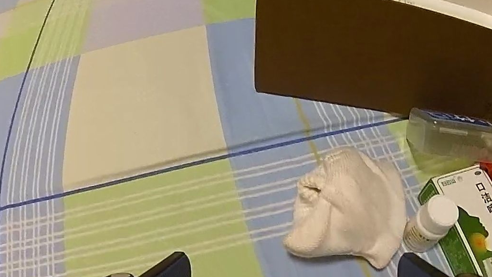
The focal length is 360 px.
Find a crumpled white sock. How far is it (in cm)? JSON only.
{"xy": [347, 214], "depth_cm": 21.7}
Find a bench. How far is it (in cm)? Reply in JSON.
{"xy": [113, 97], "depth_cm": 30.3}
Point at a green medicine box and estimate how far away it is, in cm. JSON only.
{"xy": [480, 226], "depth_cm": 23.8}
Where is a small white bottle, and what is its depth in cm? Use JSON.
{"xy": [430, 223], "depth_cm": 22.4}
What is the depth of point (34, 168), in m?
0.256
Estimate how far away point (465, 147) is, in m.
0.266
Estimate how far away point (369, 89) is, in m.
0.300
